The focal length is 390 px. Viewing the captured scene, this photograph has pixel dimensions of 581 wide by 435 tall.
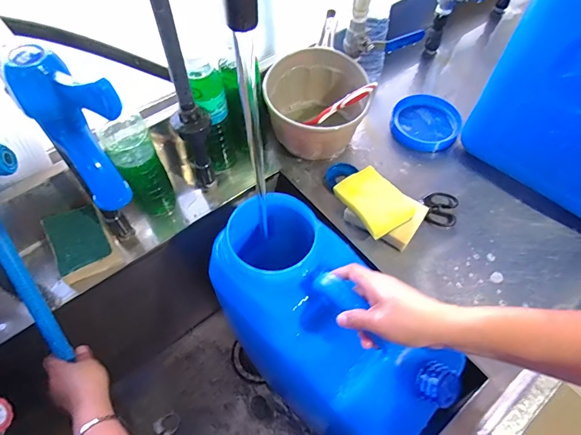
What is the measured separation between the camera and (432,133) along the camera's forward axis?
0.700 metres

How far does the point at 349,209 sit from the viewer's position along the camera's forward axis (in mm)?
574

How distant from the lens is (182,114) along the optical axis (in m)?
0.496

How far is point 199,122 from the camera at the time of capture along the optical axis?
51.6 cm

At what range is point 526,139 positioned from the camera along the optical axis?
1.832ft

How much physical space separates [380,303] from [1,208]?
0.489 m

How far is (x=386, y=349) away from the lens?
1.340ft

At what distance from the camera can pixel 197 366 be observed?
2.703ft

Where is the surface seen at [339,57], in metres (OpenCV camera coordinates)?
(0.080, -0.265, 0.639)

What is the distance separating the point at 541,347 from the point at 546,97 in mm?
339

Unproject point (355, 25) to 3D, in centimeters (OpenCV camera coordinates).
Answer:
(10.2, -30.0, 60.4)

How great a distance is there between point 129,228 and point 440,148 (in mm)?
536

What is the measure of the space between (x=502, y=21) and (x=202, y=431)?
43.58 inches

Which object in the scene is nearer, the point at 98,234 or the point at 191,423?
the point at 98,234

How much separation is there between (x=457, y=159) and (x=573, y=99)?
201 mm

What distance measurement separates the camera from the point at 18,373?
0.569 m

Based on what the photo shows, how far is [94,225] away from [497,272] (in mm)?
583

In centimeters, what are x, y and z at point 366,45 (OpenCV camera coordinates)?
(12.1, -27.3, 61.3)

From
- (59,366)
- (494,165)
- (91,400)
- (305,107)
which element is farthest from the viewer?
(305,107)

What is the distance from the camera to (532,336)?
326 mm

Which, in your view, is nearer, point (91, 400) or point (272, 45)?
point (91, 400)

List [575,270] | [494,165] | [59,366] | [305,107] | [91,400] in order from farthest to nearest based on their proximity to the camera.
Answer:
1. [305,107]
2. [494,165]
3. [575,270]
4. [59,366]
5. [91,400]

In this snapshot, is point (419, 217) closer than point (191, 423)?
Yes
